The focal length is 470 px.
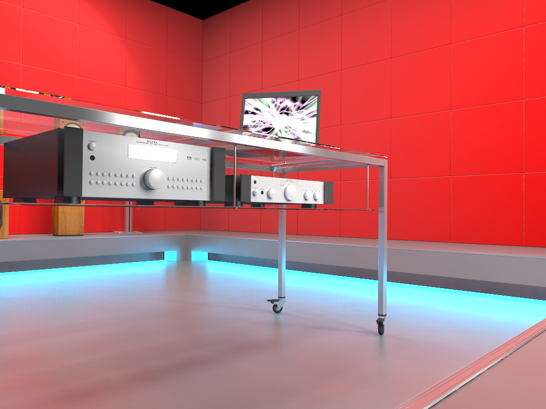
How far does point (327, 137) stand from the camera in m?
4.34

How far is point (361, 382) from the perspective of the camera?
130 centimetres

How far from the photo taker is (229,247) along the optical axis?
13.3 feet

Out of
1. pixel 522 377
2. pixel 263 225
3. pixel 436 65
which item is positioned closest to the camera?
pixel 522 377

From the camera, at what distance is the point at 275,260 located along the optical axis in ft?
12.9

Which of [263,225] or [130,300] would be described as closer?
[130,300]

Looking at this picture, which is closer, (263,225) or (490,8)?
(490,8)

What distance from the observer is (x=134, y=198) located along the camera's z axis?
1103 mm

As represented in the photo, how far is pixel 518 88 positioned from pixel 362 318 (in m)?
2.16

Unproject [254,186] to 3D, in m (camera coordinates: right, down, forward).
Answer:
(-0.05, -0.05, 1.37)

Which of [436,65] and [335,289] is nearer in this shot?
[335,289]

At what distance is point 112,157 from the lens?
1.05 metres

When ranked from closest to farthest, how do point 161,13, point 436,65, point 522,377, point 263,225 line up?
point 522,377 < point 436,65 < point 263,225 < point 161,13

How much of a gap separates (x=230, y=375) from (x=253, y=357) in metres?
0.18

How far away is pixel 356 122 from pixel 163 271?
2.06m

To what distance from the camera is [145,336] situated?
5.77 ft

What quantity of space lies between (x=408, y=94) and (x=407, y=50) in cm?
36

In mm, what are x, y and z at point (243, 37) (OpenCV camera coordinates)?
(-322, -1818, 5144)

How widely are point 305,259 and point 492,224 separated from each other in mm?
1347

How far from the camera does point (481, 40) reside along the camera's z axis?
11.2 feet

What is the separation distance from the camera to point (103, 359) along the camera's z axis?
1.48 m

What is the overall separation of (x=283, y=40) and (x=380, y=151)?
164 centimetres

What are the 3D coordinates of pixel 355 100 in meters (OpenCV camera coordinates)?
(0.73, -0.91, 4.14)
